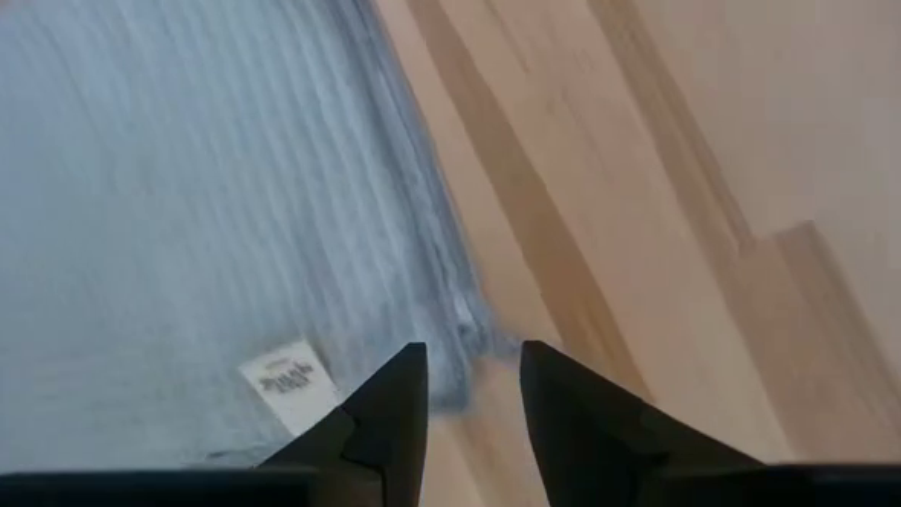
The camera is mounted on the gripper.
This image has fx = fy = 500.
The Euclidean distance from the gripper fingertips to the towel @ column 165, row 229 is 13.3 cm.
